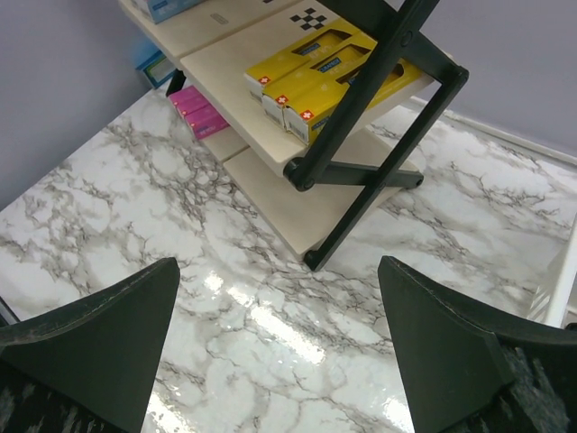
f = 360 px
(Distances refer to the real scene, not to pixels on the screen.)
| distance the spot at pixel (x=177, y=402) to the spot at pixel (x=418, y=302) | 45.5 cm. |
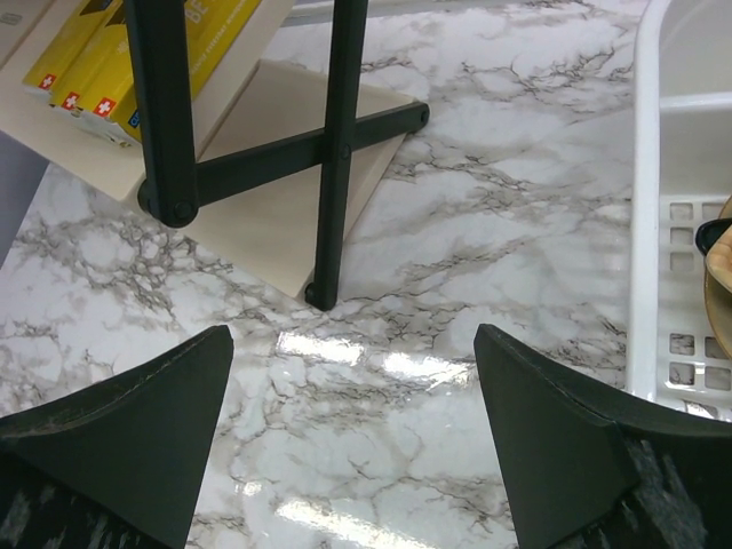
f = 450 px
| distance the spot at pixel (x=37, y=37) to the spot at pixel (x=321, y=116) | 26.0 cm. |
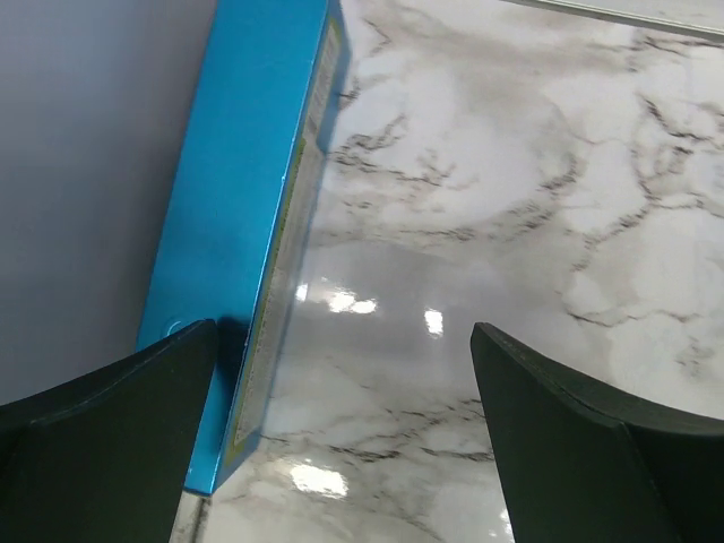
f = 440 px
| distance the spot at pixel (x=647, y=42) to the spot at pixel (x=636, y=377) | 14.6 cm. |
